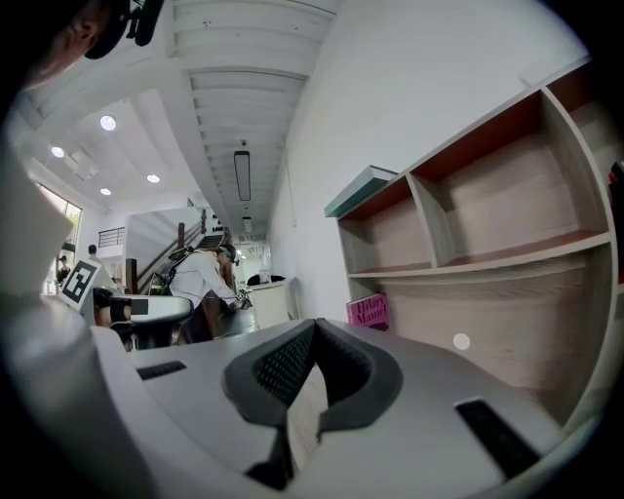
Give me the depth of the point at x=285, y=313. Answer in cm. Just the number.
128.2
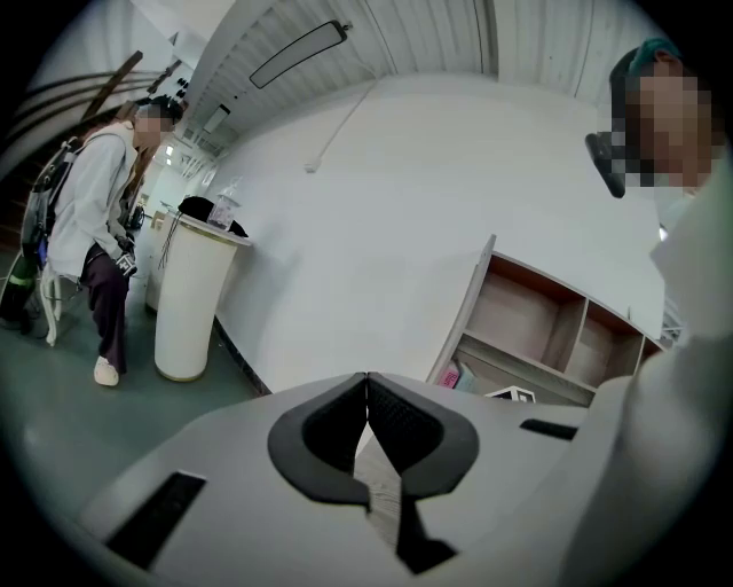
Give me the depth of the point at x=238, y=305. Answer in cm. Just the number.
97.7
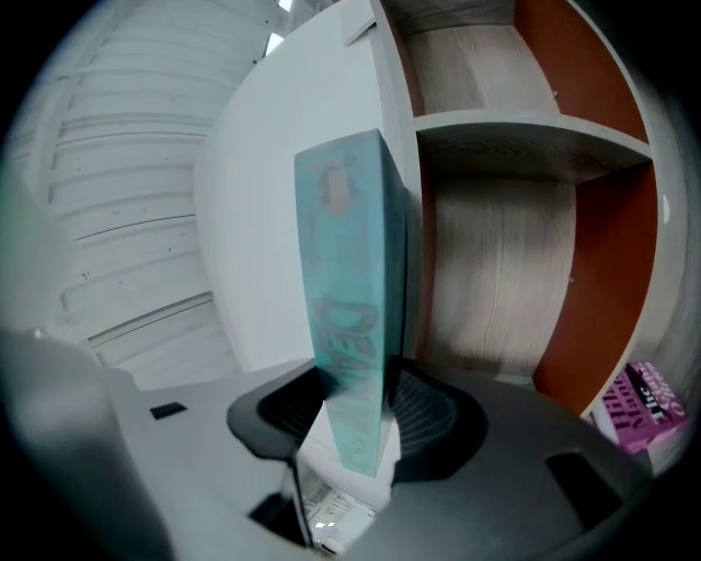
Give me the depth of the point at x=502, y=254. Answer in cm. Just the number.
17.1
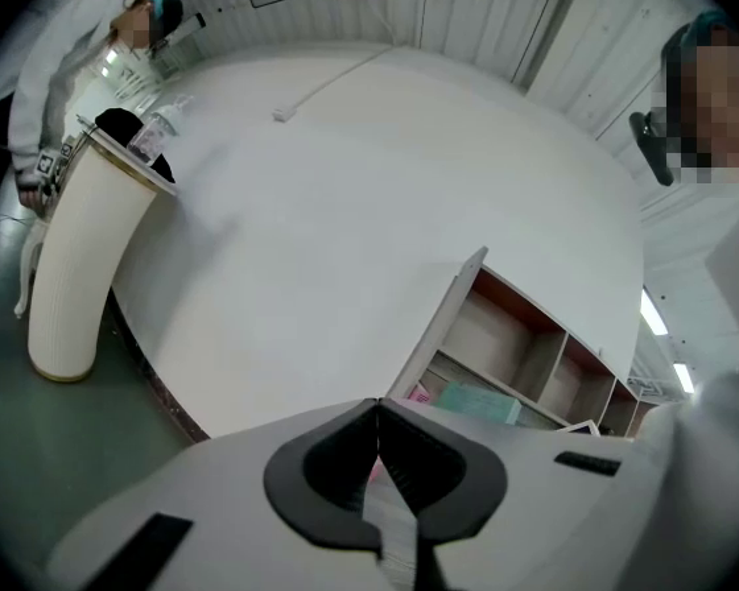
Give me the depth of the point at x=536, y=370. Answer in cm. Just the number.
41.0
